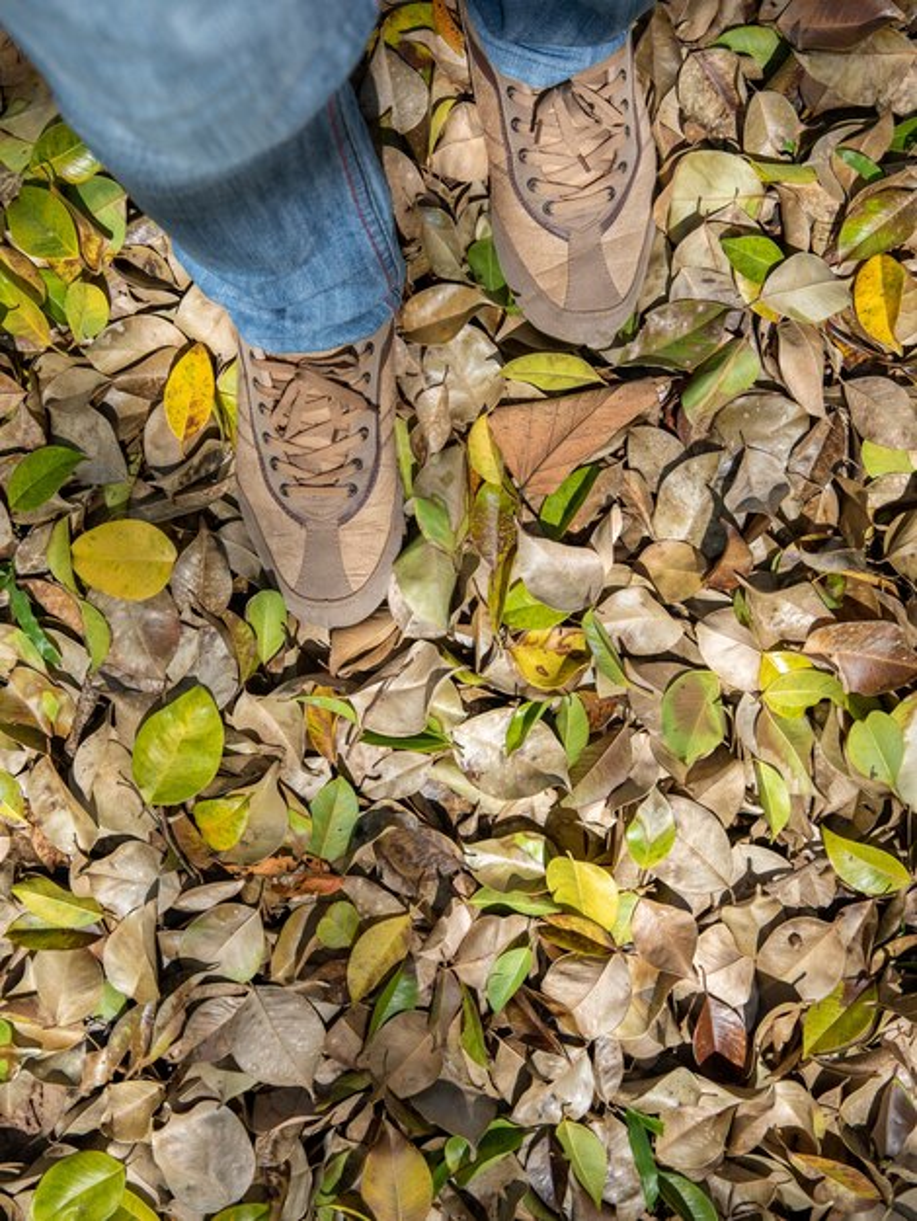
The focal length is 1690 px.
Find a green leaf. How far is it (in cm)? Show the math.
Pixel: (178, 749)
Opposite edges: (151, 804), (205, 687)
Apparent size = sqrt((205 - 151)**2 + (804 - 687)**2) = 129 px
Actual size ~ 8.3 cm
Distance = focal length * actual size / apparent size = 1690 * 8.3 / 129 = 108.7 cm
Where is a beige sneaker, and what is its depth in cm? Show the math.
Pixel: (570, 192)
Opposite edges: (465, 16), (590, 344)
Apparent size = sqrt((590 - 465)**2 + (344 - 16)**2) = 351 px
Actual size ~ 23.5 cm
Distance = focal length * actual size / apparent size = 1690 * 23.5 / 351 = 113.1 cm
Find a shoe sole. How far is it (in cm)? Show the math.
Pixel: (348, 603)
Opposite edges: (266, 568), (387, 588)
Apparent size = sqrt((387 - 266)**2 + (588 - 568)**2) = 123 px
Actual size ~ 8.1 cm
Distance = focal length * actual size / apparent size = 1690 * 8.1 / 123 = 111.3 cm
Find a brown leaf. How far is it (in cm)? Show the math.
Pixel: (566, 432)
Opposite edges: (506, 459), (656, 389)
Apparent size = sqrt((656 - 506)**2 + (459 - 389)**2) = 166 px
Actual size ~ 11.0 cm
Distance = focal length * actual size / apparent size = 1690 * 11.0 / 166 = 112.0 cm
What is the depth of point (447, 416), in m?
1.149
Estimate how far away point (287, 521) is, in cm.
112.1
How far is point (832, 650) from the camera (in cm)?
111.4
